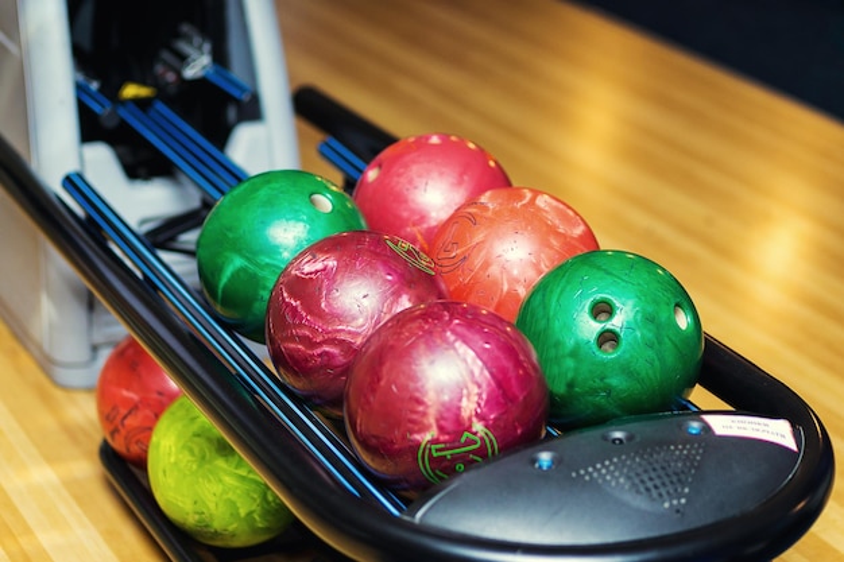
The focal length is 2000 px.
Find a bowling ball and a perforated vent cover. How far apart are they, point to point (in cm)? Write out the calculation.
Bowling ball: at (442, 392), depth ≈ 219.0 cm
Perforated vent cover: at (620, 480), depth ≈ 212.8 cm
Gap in the image plane ≈ 20.9 cm
Depth gap = 219.0 - 212.8 = 6.2 cm
Distance = √(gap in the image plane² + depth gap²) = √(20.9² + 6.2²) = 21.8 cm
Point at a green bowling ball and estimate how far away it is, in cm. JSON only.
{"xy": [612, 337], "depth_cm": 232.4}
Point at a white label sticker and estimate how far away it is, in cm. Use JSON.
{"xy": [752, 429], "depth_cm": 221.7}
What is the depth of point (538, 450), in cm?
217.0
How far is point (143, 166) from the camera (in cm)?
326.7
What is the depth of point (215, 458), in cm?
260.5
